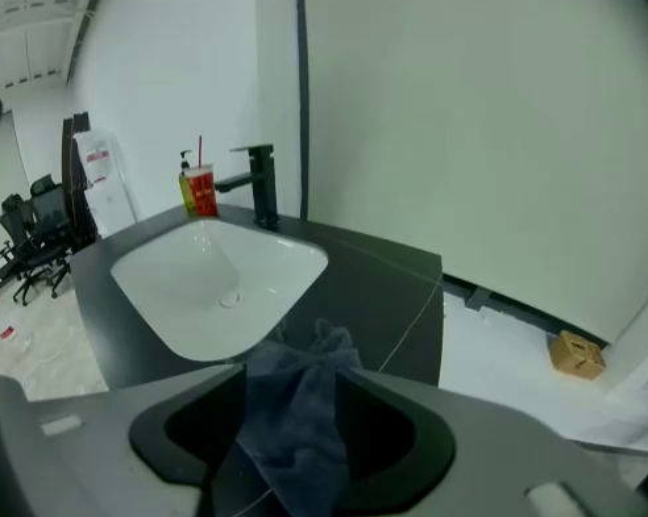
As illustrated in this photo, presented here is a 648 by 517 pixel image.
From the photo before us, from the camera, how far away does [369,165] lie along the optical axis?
2.040 ft

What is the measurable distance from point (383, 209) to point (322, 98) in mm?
428

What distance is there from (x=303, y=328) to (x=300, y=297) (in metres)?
0.05

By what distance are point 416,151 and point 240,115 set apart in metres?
0.53

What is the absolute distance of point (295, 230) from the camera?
417 millimetres

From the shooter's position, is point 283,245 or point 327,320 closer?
point 327,320

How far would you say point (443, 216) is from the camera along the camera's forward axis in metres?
0.59

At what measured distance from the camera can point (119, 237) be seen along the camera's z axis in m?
0.38

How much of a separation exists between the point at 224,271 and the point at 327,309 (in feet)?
0.84

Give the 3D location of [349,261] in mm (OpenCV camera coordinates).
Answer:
(43, 4, 329)

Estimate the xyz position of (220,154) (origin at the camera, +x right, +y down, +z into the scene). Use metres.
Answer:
(-0.348, -0.373, 0.596)

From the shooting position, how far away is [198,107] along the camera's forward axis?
531mm

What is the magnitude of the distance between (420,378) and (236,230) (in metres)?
0.44

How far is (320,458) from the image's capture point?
0.10m

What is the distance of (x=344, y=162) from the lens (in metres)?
0.66

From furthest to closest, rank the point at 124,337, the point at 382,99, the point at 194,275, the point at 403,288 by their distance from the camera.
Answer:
the point at 382,99 > the point at 194,275 > the point at 403,288 > the point at 124,337

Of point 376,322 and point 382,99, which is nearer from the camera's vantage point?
point 376,322

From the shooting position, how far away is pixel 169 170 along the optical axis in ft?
2.49

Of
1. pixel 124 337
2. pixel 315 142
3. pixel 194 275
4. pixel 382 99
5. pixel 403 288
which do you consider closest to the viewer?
pixel 124 337

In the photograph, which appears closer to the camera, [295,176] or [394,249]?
[394,249]

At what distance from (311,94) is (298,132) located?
0.14m

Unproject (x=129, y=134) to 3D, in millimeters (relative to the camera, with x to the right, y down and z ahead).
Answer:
(-1149, -810, 774)

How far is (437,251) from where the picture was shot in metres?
0.65
